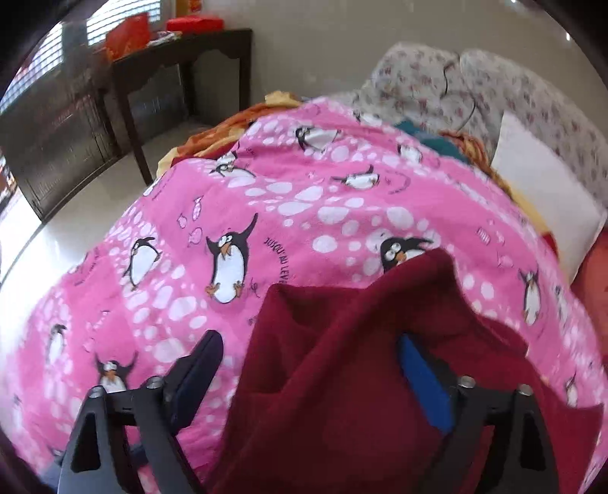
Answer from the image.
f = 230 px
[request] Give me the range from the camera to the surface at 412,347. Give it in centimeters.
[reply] 8.7
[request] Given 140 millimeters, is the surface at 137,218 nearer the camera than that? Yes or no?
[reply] No
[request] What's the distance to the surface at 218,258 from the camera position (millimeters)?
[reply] 147
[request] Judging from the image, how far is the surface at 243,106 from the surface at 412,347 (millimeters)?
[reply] 1692
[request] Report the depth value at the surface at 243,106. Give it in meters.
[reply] 1.257
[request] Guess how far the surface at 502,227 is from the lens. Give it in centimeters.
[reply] 14.2
